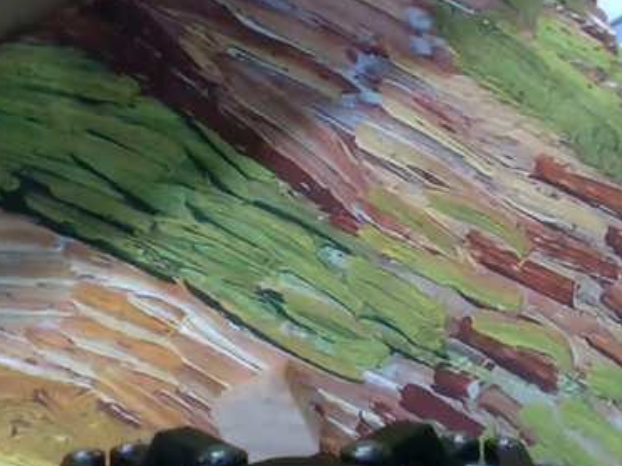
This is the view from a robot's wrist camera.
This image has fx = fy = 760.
**Question:** Determine the distance from the small tan cube at [265, 416] to the spot at pixel [336, 123].
**Answer:** Roughly 11.6 centimeters.

**Question:** How far does the small tan cube at [265, 416] lie from the point of view of this shot?
**Answer:** Roughly 27.6 centimeters.

**Question:** Estimate the distance from the camera to the spot at pixel [440, 220].
**Answer:** Roughly 30.0 centimeters.

**Question:** depth of the spot at pixel [118, 12]
**Answer:** Roughly 29.5 centimeters.

**Question:** Estimate the distance from the camera to the spot at pixel [314, 391].
**Answer:** Roughly 30.4 centimeters.

**Question:** What distance separates the spot at pixel [436, 399] from the camera?
**Answer:** Roughly 30.3 centimeters.

